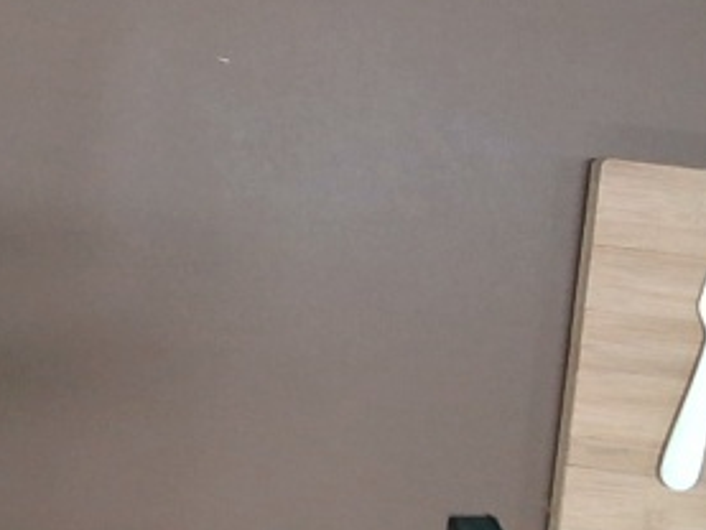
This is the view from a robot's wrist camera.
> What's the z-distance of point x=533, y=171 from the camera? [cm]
Approximately 61.3 cm
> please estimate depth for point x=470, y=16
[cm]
Approximately 59.8 cm
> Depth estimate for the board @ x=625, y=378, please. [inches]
Approximately 24.4 in
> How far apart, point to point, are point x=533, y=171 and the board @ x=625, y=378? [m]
Approximately 0.134 m
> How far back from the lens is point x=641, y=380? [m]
Approximately 0.622 m
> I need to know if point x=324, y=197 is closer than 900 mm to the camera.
Yes
